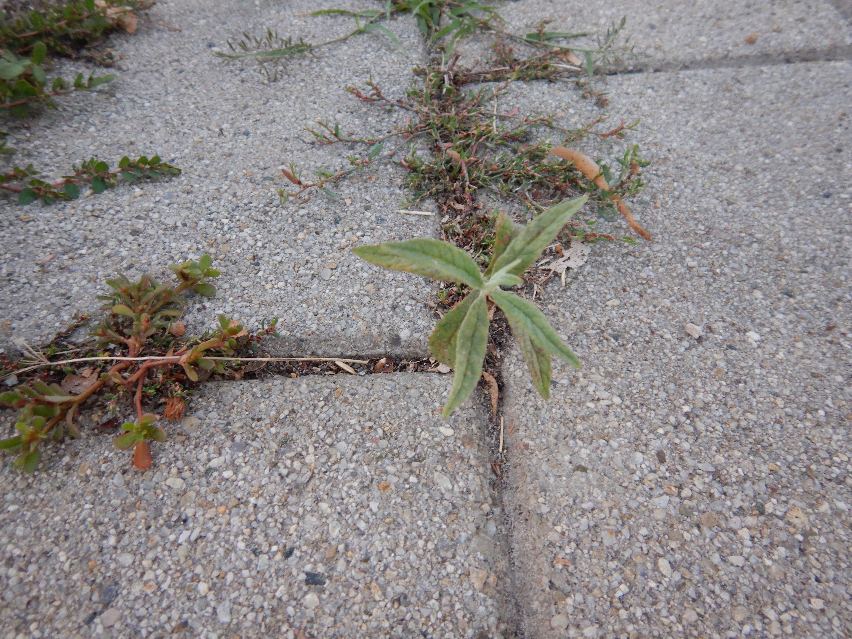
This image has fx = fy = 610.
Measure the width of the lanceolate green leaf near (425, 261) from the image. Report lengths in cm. around 1.7cm
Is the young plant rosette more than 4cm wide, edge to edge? yes
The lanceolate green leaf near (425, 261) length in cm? around 5.9cm
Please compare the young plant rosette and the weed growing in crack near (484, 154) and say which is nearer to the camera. the young plant rosette
